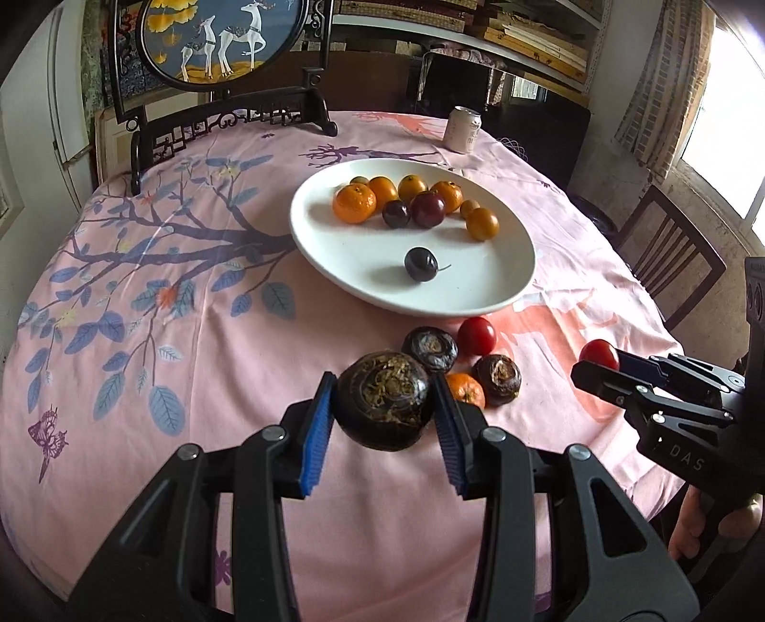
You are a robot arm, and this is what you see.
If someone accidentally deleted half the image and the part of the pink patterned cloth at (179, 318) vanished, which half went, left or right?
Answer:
Left
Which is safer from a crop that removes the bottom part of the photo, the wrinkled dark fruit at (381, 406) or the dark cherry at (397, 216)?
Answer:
The dark cherry
